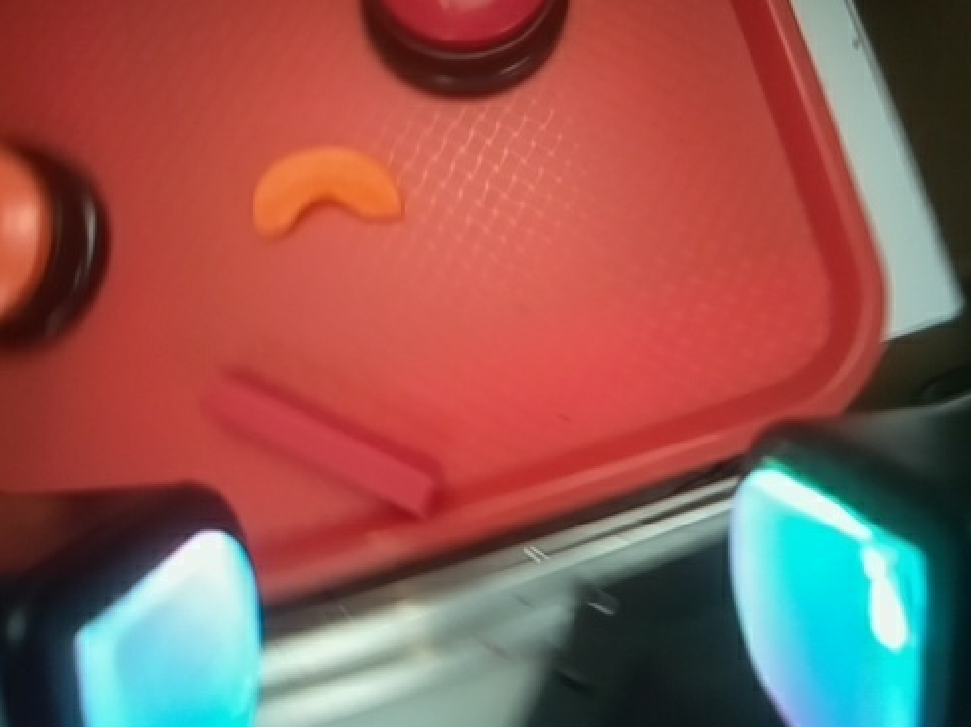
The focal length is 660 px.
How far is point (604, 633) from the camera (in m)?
0.237
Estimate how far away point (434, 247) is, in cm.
27.6
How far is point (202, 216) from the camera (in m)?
0.276
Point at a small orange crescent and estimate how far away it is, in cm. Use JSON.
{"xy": [305, 180], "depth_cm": 27.1}
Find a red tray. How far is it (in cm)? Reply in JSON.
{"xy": [625, 275], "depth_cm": 27.6}
